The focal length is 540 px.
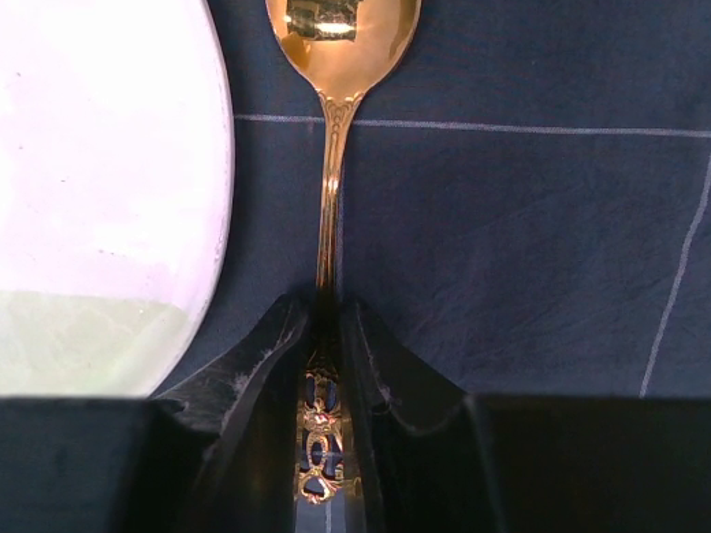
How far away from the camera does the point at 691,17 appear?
0.383ft

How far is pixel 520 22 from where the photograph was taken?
11.8 centimetres

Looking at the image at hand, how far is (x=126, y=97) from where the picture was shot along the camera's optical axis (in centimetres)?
12.3

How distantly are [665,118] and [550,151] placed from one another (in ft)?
0.087

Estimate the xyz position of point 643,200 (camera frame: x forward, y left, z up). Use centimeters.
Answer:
(13.3, -7.1, 1.6)

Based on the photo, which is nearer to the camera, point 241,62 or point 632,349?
point 241,62

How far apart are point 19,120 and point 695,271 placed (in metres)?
0.174

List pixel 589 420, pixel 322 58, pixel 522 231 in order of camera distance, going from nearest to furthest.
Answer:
pixel 589 420 < pixel 322 58 < pixel 522 231

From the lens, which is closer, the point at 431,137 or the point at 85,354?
the point at 431,137

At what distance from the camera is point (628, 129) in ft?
0.415

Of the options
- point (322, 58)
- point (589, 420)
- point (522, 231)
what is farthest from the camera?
point (522, 231)

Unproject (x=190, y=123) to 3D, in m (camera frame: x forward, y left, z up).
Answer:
(0.123, 0.039, 0.034)

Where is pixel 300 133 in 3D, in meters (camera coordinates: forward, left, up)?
(0.129, 0.014, 0.033)

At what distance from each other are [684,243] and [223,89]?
11.9cm

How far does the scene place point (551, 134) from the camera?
0.128 m

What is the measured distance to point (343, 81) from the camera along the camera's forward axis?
119mm

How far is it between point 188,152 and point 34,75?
40 mm

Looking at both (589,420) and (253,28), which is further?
(253,28)

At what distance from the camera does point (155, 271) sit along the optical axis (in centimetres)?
14.0

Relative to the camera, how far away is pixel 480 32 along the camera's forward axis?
0.391 feet

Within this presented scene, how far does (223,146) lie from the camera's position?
123 mm

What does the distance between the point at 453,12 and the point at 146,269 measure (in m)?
0.099

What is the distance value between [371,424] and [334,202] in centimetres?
7.6
